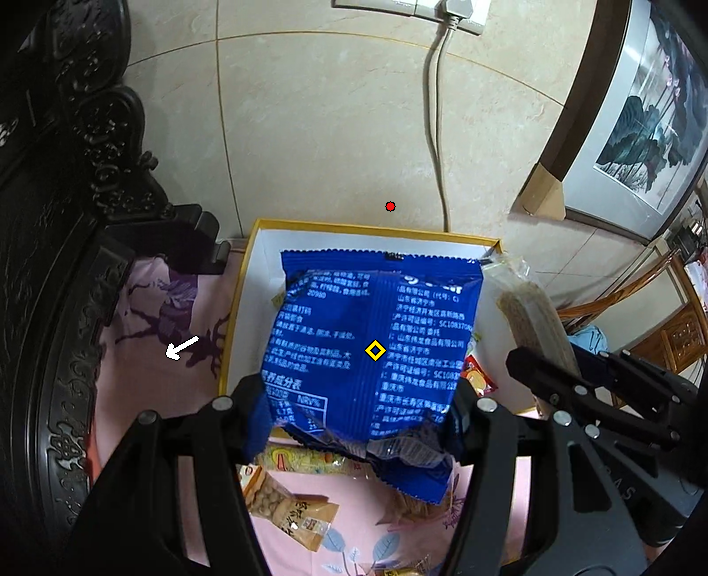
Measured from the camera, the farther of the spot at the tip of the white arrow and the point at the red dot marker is the point at the red dot marker.
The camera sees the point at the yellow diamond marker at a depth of 9 centimeters.
